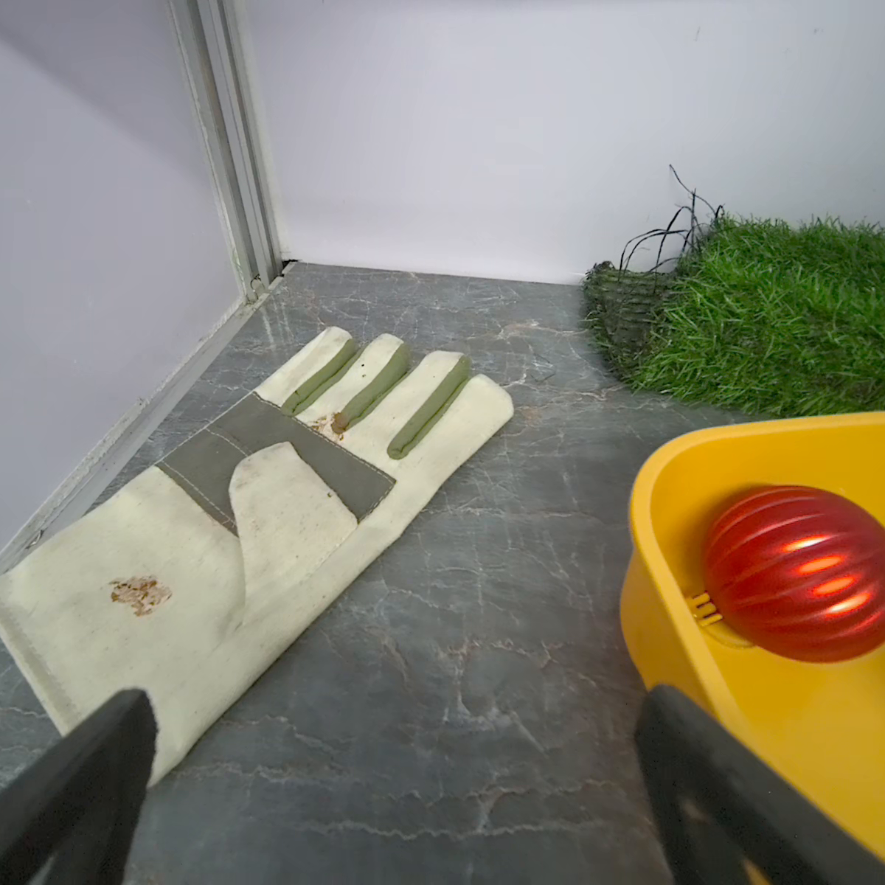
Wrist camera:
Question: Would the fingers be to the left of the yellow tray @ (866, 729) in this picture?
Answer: yes

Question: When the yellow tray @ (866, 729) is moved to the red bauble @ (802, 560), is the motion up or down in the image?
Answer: up

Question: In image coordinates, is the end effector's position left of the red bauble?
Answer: yes

